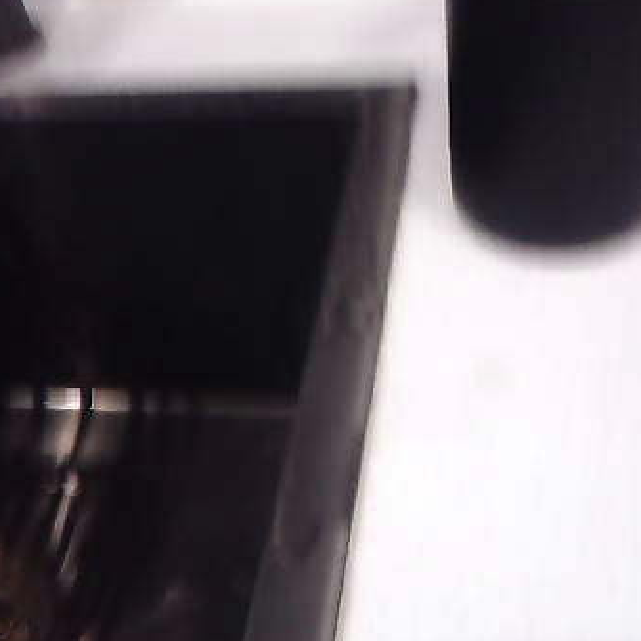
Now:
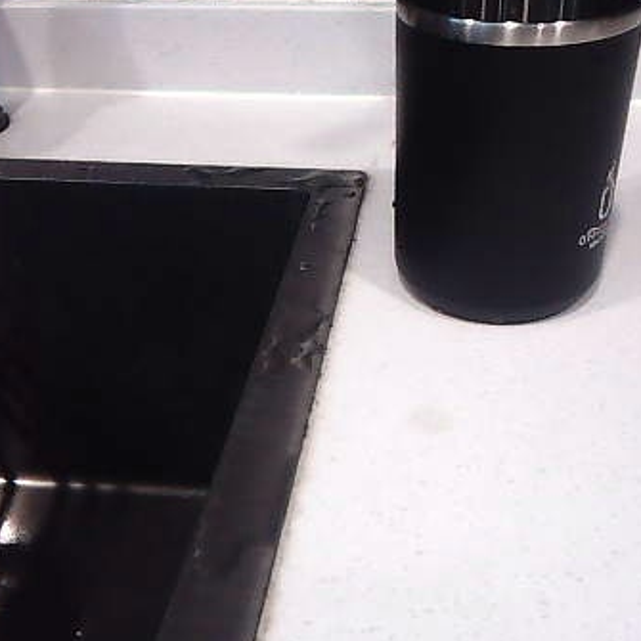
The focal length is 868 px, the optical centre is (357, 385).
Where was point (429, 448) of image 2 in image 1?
[494, 411]
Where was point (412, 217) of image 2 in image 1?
[466, 153]
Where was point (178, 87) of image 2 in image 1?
out of view
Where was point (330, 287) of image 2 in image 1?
[385, 227]
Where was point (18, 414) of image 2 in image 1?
[87, 340]
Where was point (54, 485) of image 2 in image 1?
[129, 402]
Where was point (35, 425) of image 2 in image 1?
[105, 349]
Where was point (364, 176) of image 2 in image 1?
[414, 92]
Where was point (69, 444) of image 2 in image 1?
[139, 365]
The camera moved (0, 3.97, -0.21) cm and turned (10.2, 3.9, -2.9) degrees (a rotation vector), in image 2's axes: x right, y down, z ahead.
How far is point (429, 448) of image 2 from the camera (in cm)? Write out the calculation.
Match in image 1: (494, 411)
Lens distortion: small
Corrected for the turn = (494, 411) rotated by (-10.2, -3.9, 2.9) degrees = (431, 573)
Shift in y = 573 - 448 = 125 px
Pixels from centre = 573 - 385 = 188 px
Depth = (focal length × move down - pixels from centre × move ahead) / shift = (868 × 3.97 - 188 × (-0.21)) / 125 = (3445.96 - (-39.48)) / 125 = 3485.44 / 125 = 27.9 cm
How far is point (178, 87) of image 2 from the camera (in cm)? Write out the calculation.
Match in image 1: out of view, so can't triangulate
Depth ≈ 53.6 cm
